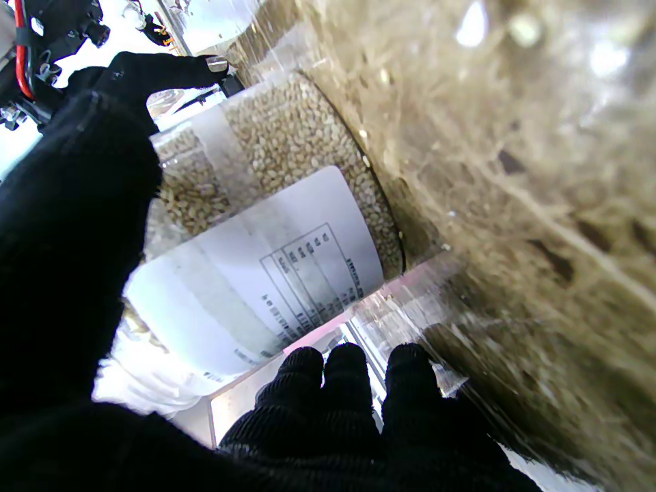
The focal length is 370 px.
Question: Pick the farther one: the spot at (x=286, y=223) or the spot at (x=568, y=390).
Answer: spot at (x=286, y=223)

Question: Pick the farther one: the spot at (x=2, y=51) or the spot at (x=412, y=260).
Answer: spot at (x=2, y=51)

Question: How far away from the viewer does the jar at pixel (x=266, y=225) sit? Use mm.
Answer: 94

Question: Quick one: depth of the spot at (x=357, y=108)? Use mm.
Answer: 90

Question: Estimate the distance between the camera and the spot at (x=262, y=304). Use mm.
Answer: 98

Question: What's the depth to the spot at (x=342, y=99)? Use mm.
Answer: 96

